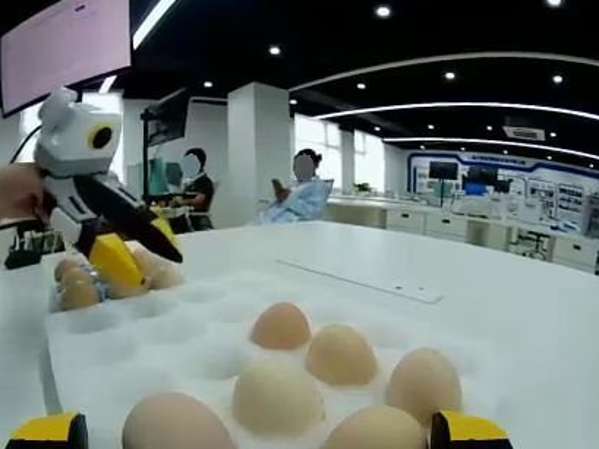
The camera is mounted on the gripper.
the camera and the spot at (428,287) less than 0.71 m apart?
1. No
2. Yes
2.

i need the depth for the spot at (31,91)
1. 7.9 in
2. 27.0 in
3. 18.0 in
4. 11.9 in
2.

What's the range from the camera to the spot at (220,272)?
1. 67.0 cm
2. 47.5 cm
2.

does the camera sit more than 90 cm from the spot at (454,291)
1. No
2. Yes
1.

